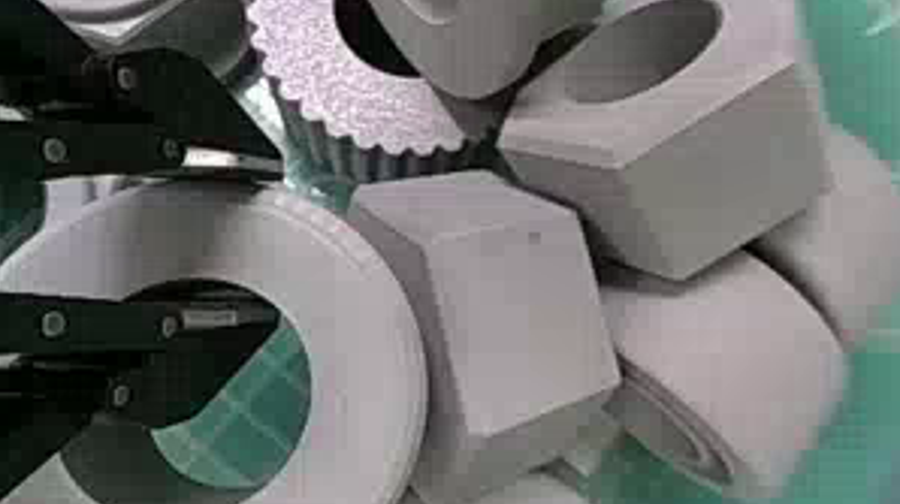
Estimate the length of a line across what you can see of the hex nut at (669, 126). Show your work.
True size ≈ 7.6 cm
Endpoints: (550, 198), (804, 46)
Apparent size = √((804 - 550)² + (198 - 46)²) = 296 px
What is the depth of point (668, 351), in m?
0.179
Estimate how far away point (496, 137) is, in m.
0.230
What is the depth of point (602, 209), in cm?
17.3
